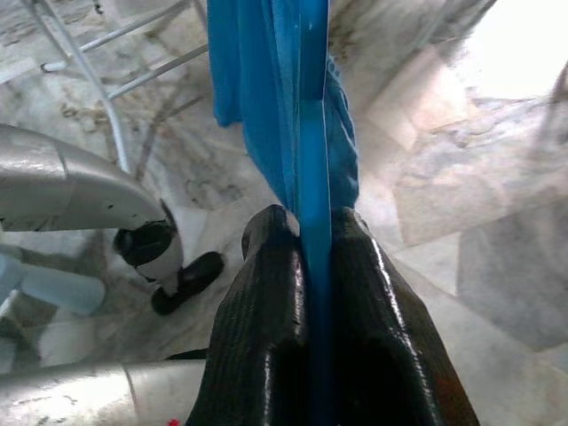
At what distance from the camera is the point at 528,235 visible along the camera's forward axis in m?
0.86

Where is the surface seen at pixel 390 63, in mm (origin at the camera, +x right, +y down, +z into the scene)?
(327, -449, 1097)

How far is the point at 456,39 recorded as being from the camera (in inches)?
44.61

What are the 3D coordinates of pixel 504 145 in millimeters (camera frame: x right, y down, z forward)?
(594, -175, 960)

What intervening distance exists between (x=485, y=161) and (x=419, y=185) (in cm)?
19.6

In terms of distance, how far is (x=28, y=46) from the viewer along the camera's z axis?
1212mm

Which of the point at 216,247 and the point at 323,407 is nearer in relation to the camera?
the point at 323,407

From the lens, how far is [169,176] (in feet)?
3.17

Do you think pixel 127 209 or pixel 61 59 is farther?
pixel 61 59

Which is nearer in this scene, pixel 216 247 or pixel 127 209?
pixel 127 209

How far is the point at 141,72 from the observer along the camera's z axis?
1.13 meters

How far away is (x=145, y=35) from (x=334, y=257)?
1355 millimetres

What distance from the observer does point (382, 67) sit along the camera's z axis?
1091 millimetres

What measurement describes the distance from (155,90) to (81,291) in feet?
2.02

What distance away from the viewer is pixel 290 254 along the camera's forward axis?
0.224 feet

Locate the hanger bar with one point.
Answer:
(312, 177)

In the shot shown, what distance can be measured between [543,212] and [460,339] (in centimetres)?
39.3

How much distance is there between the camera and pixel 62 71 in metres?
1.16
